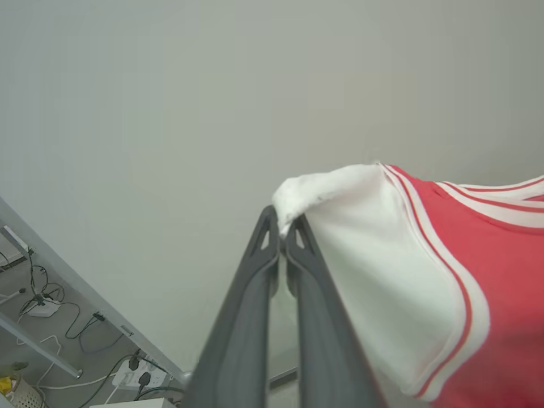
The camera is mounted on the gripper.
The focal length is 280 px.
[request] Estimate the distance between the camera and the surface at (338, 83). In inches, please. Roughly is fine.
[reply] approximately 16 inches
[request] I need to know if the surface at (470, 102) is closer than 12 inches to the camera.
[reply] no
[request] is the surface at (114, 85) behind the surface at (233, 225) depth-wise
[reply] no
